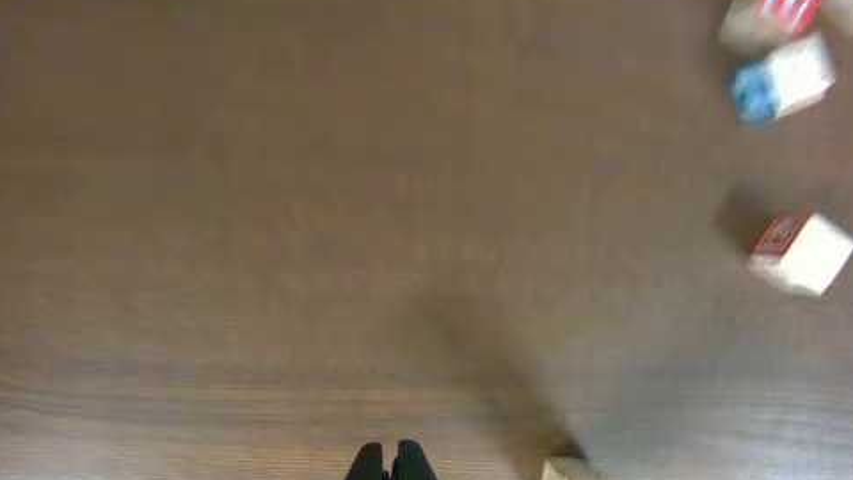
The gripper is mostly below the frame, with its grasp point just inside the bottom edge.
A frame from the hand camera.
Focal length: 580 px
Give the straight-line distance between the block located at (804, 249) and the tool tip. Right now, the block located at (804, 249) is 311 mm from the gripper tips.
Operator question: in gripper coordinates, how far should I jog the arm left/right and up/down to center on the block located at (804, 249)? The alignment correction needed for the block located at (804, 249) in gripper coordinates is 221 mm to the right and 55 mm down.
